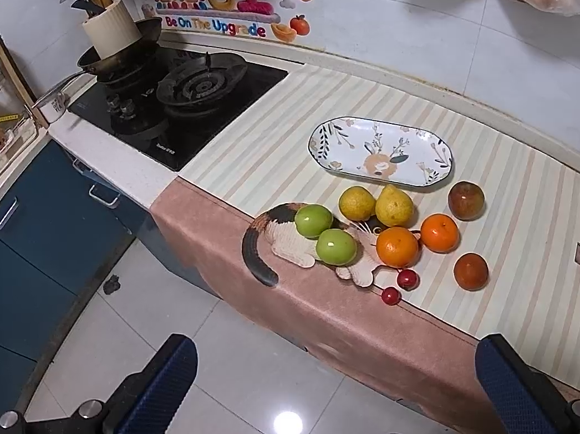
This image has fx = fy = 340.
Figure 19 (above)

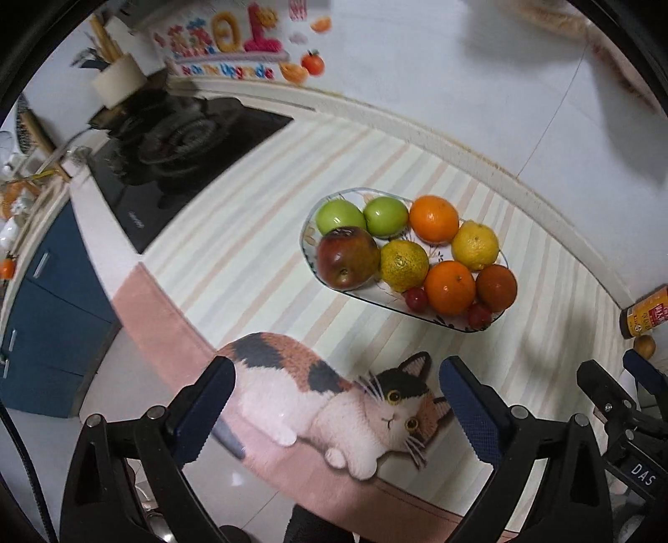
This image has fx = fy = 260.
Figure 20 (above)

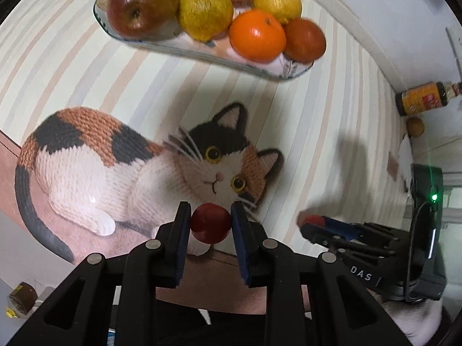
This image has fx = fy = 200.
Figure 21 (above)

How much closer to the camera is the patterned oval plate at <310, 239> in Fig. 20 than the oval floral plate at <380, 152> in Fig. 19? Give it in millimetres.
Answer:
336mm
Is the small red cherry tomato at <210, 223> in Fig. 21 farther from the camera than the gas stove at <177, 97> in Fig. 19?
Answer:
no
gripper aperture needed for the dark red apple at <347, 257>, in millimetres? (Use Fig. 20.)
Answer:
roughly 64mm
